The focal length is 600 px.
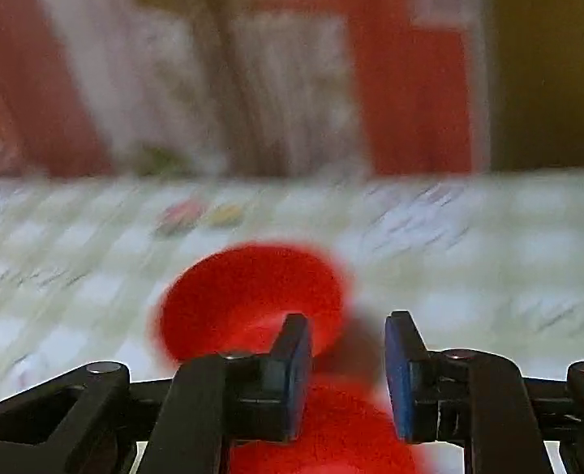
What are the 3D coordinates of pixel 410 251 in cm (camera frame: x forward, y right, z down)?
(42.7, 8.4, 1.1)

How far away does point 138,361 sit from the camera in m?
0.392

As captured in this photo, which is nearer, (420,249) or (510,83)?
(420,249)

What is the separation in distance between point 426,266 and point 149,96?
33.3 cm

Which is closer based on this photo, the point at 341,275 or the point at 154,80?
the point at 341,275

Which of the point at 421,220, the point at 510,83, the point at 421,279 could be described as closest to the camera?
the point at 421,279

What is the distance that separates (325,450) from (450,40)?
1.096 feet

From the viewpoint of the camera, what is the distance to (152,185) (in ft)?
1.920

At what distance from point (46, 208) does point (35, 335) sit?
7.65 inches

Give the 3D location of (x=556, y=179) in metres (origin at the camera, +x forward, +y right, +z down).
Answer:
(0.460, 0.215, -0.045)

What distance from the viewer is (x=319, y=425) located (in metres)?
0.294

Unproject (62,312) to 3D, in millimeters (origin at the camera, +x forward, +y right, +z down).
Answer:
(448, -179, 61)

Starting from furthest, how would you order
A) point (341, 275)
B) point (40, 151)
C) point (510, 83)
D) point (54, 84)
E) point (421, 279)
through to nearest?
point (40, 151) → point (54, 84) → point (510, 83) → point (421, 279) → point (341, 275)

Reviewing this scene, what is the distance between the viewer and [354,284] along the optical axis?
41.3cm

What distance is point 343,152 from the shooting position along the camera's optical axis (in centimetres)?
56.5

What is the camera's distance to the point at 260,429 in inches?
3.61

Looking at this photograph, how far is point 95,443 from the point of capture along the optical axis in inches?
2.89

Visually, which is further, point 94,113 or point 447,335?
point 94,113

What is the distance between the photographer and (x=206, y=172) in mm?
636

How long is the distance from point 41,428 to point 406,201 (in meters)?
0.424

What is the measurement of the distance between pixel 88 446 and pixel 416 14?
0.453m

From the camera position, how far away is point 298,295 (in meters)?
0.384

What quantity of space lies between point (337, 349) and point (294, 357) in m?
0.271
